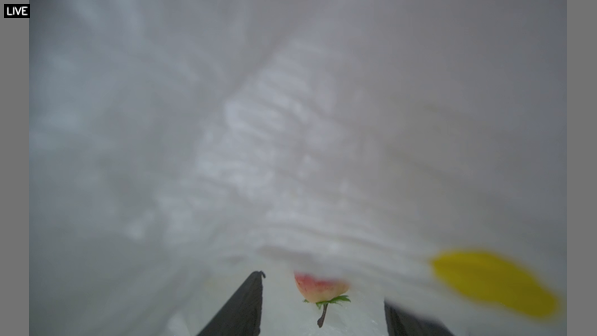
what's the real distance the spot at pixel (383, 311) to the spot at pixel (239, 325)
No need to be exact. Approximately 5 inches.
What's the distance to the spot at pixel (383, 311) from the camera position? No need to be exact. Approximately 6 inches.
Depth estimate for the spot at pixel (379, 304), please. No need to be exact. Approximately 6 inches.
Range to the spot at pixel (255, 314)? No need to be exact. Approximately 3 inches.
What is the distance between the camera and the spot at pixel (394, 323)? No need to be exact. Approximately 3 inches.
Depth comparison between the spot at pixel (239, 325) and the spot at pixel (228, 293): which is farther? The spot at pixel (228, 293).
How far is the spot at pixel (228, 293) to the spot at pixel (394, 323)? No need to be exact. Approximately 8 inches.
